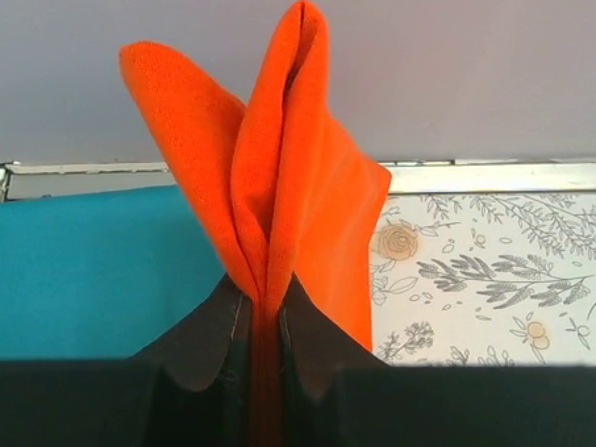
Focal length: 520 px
closest between point (411, 33) and point (526, 334): point (411, 33)
closest between point (84, 405) and point (134, 301): point (84, 405)
closest between point (17, 254) and point (512, 1): point (512, 1)
true distance point (361, 32) to point (512, 1): 6.7cm
point (361, 32) depth from viewpoint: 24.9cm
point (526, 334) ↔ point (84, 405) distance: 35.5cm
straight-line distance point (134, 301) to point (411, 33): 24.1cm
